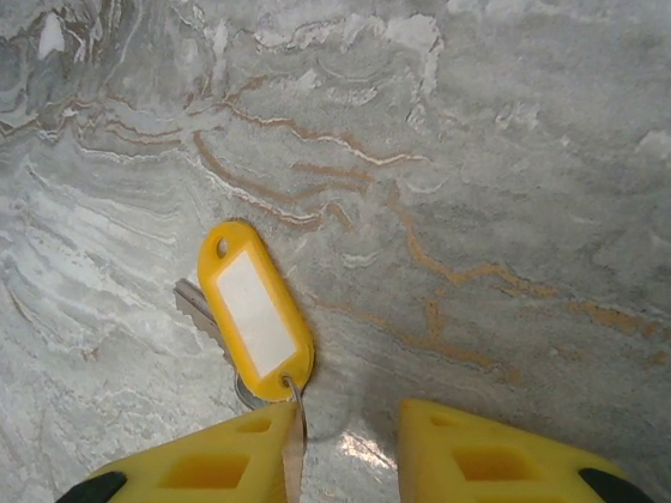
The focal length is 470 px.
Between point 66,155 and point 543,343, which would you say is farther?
point 66,155

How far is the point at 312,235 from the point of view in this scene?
10.9 centimetres

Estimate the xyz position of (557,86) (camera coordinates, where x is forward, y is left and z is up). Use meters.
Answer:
(0.079, -0.038, 0.028)

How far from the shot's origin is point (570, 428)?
7.7 centimetres

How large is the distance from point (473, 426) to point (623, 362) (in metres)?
0.026

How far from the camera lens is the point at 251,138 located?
122mm

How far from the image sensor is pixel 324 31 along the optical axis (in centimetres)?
10.8

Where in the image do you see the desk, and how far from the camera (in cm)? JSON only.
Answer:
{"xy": [500, 137], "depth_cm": 8.4}

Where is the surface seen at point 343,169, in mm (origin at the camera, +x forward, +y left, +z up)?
(105, -2, 18)

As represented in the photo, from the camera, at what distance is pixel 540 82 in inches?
3.16

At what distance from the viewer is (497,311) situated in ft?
0.277

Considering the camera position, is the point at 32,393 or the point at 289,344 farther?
the point at 32,393

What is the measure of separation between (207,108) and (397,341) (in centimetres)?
8.4

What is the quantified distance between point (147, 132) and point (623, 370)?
141mm

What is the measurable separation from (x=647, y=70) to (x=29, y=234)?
8.55 inches

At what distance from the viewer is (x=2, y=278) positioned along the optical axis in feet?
0.693

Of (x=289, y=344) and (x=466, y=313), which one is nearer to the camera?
(x=466, y=313)

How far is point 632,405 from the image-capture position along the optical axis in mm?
72
